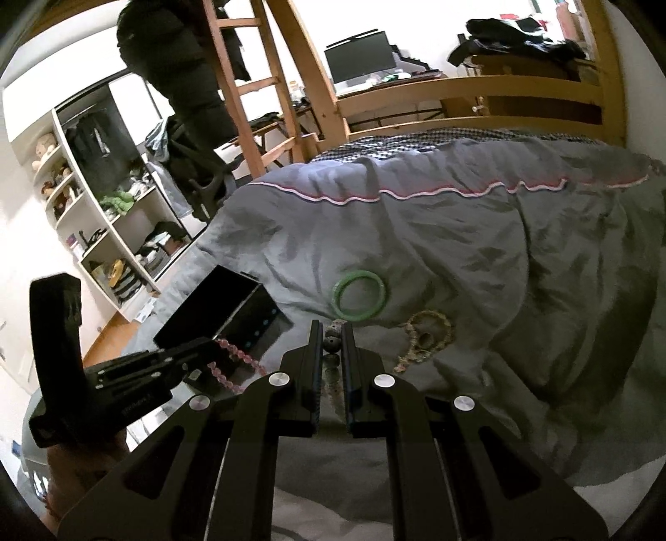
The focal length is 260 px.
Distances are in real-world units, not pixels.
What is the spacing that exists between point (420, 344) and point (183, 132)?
1560 mm

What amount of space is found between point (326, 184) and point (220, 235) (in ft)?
0.856

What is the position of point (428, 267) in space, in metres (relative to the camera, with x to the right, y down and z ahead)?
(0.116, -0.002, 0.298)

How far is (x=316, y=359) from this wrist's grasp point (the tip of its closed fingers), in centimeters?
3.9

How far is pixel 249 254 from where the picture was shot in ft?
1.481

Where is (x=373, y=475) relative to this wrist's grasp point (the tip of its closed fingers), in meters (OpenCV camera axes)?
(0.032, 0.132, 0.029)

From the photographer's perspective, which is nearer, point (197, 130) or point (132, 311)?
point (197, 130)

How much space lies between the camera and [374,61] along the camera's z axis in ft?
4.542

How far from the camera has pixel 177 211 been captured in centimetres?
134.0

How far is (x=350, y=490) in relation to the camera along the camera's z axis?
0.153 meters

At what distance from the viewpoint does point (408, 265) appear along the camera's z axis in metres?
0.315

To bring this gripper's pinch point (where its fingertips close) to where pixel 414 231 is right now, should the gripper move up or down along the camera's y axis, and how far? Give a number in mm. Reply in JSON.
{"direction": "up", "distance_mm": 93}

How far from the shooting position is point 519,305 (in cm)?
18.8

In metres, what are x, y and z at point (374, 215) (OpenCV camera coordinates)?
(0.070, -0.091, 0.432)

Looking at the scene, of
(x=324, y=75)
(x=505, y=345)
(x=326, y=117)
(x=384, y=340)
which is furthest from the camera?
(x=326, y=117)

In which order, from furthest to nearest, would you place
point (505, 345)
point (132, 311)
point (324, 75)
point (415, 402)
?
point (132, 311), point (324, 75), point (505, 345), point (415, 402)

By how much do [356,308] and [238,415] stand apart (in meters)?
0.278

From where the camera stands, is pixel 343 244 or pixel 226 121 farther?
pixel 226 121

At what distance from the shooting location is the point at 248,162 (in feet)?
2.526

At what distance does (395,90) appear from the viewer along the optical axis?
2.245 ft

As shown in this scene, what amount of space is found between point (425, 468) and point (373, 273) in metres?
0.306

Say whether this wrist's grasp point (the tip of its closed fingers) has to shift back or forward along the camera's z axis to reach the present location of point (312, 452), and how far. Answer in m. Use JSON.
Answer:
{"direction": "forward", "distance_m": 0.063}

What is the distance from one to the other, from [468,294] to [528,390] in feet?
0.420

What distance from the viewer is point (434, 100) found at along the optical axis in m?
0.655

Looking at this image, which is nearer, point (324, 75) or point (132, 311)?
point (324, 75)

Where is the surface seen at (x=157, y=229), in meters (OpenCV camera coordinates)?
(-1.732, -0.397, 2.105)

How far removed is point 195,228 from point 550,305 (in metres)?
2.482
